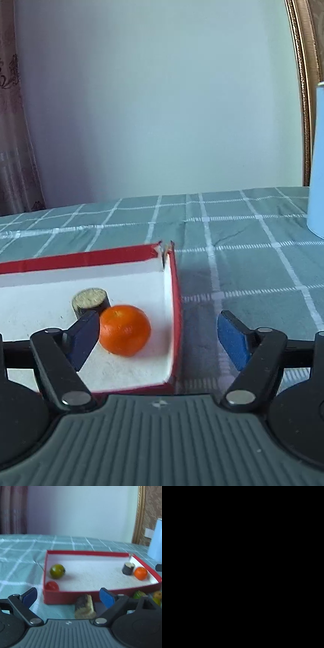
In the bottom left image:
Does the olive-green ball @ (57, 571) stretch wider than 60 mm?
nope
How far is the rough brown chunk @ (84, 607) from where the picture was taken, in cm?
About 15.6 cm.
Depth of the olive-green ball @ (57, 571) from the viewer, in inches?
Depth: 9.6 in.
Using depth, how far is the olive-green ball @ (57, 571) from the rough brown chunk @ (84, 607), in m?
Somewhere around 0.112 m.
